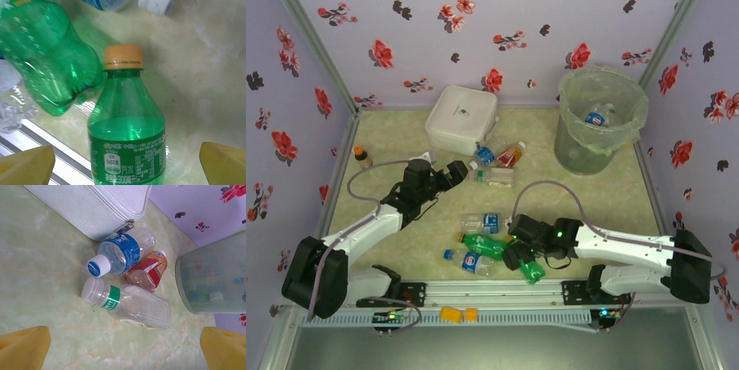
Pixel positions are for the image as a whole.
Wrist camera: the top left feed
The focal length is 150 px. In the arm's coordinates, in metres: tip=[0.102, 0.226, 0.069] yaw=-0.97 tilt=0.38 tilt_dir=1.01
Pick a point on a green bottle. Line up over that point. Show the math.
Green bottle: pixel (127, 146)
Going straight down, the gripper lands at: (127, 150)
Offset right in the image ≈ -0.001 m
Offset up in the image ≈ 0.003 m
Image right, in the arm's axes = (cos(yaw), sin(yaw)) = (cos(-0.97), sin(-0.97)) = (0.565, -0.825)
Image up, in the arm's axes = (-sin(yaw), cos(yaw)) = (0.825, 0.565)
Move = offset right · image right + offset up · image up = -0.001 · (0.565, -0.825) + 0.003 · (0.825, 0.565) = (0.002, 0.003) m
Target = tip + move = (0.102, 0.226) + (0.002, 0.003) = (0.104, 0.229) m
Distance to move = √(0.002² + 0.003²) = 0.004 m
Lined up before the move (within 0.02 m)? 0.004 < 0.02, so yes
